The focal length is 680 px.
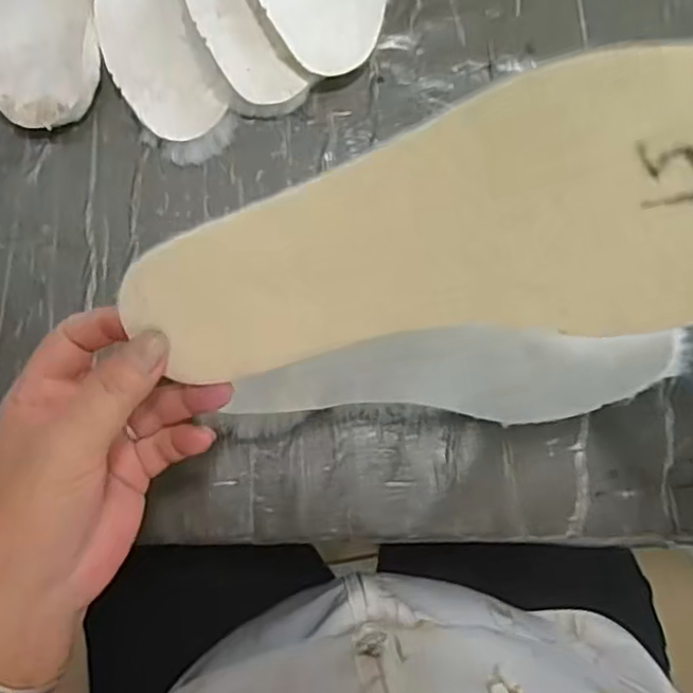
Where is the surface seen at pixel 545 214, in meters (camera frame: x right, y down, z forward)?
(0.065, -0.044, 0.229)

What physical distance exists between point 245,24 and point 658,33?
0.265 meters

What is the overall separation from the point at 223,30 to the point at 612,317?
0.982 ft

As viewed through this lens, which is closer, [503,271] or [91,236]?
[503,271]

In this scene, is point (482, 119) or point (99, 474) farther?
point (99, 474)

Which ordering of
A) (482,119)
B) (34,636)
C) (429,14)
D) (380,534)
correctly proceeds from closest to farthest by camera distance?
(482,119) < (34,636) < (380,534) < (429,14)

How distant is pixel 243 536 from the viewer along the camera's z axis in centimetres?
38.5

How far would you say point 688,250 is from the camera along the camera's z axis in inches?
8.93

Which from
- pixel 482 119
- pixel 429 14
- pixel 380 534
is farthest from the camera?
pixel 429 14

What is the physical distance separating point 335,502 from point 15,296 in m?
0.232

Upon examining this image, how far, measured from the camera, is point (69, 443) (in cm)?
24.9

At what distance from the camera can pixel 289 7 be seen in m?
0.401

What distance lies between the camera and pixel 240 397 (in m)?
0.378

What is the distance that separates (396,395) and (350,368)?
3.0 centimetres

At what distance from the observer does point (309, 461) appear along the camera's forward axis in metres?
0.392

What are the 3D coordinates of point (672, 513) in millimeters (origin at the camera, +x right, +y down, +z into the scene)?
(176, 90, 396)

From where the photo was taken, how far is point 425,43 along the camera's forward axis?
433mm

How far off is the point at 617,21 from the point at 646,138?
0.914 feet

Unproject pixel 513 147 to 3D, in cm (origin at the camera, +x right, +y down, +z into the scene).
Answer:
(5.4, -6.5, 22.2)

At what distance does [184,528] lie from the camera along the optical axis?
0.387 m

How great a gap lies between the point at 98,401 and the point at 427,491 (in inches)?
8.15

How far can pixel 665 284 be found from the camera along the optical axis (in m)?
0.233
